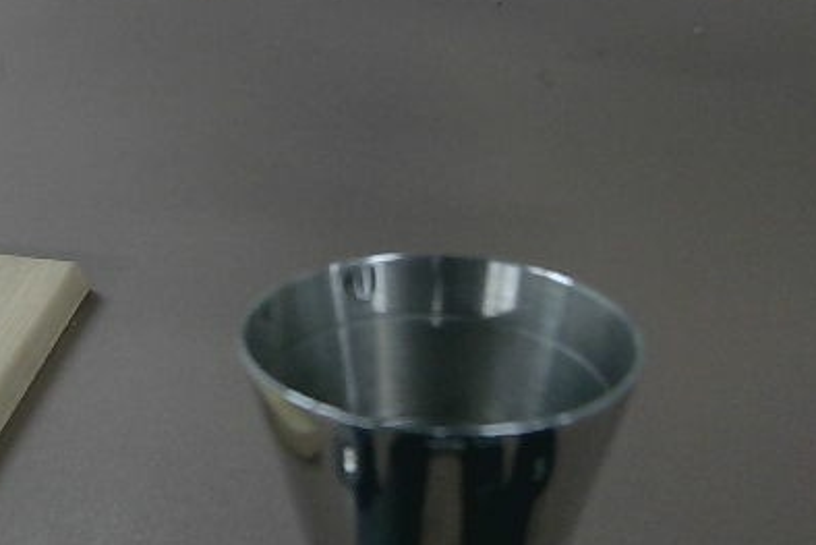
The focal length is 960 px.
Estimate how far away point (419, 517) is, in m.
0.11
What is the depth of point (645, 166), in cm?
39.8
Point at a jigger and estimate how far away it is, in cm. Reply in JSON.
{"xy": [444, 392], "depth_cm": 14.4}
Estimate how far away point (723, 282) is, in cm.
34.6
